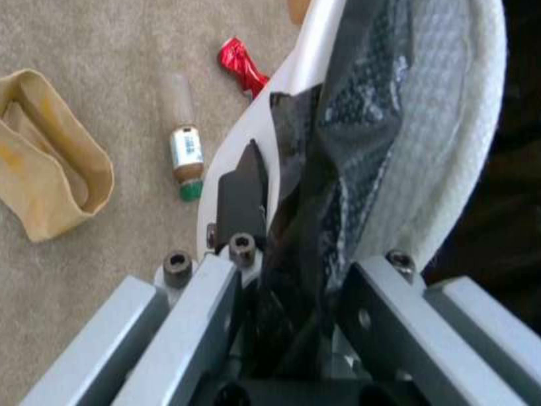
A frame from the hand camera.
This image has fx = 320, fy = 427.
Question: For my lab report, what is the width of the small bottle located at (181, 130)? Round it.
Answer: approximately 5 centimeters

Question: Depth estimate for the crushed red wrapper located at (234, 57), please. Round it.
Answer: approximately 68 centimeters

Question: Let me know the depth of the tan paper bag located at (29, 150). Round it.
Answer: approximately 40 centimeters

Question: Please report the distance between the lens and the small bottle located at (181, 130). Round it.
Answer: approximately 55 centimeters

